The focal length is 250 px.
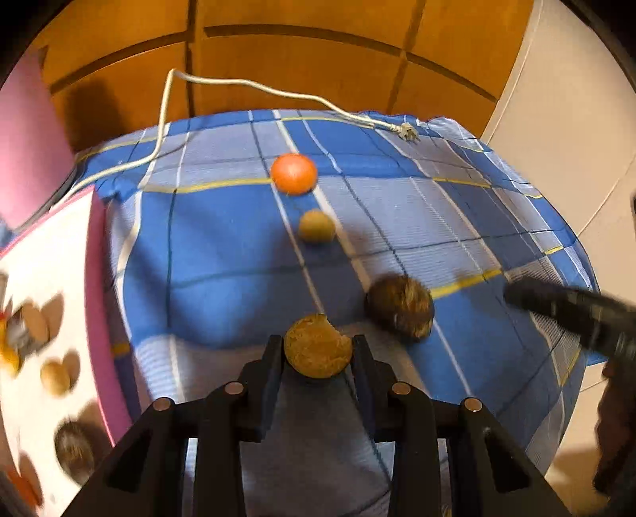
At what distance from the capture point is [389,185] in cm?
25.4

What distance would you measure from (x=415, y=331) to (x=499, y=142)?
0.741 metres

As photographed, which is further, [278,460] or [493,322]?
[493,322]

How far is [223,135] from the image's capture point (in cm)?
26.5

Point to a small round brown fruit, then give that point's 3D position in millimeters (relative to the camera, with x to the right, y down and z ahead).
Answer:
(317,347), at (0, 31, 106)

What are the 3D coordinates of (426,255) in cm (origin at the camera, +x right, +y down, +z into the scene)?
(9.8, -1.9, 20.1)

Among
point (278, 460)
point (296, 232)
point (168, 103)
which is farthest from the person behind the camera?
point (168, 103)

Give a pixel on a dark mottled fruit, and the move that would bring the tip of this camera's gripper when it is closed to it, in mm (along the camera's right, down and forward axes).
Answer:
(400, 307), offset (50, -17, 6)

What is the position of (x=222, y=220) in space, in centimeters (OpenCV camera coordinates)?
(-7.5, -4.6, 18.2)

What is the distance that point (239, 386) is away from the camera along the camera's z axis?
2.96 inches

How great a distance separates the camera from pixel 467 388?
131mm

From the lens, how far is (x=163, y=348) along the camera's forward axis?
99 mm

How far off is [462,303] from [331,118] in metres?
0.335

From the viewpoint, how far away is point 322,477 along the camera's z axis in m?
0.091

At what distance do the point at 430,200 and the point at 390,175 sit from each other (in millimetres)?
57

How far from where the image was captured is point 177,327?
117 millimetres

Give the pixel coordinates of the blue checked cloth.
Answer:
(223, 238)

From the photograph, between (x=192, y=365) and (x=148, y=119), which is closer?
(x=192, y=365)

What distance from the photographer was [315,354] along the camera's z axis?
0.343ft

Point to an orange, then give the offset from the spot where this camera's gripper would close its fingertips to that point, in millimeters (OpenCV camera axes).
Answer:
(293, 173), offset (-19, -121, 61)

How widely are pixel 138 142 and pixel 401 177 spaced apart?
14.36 inches
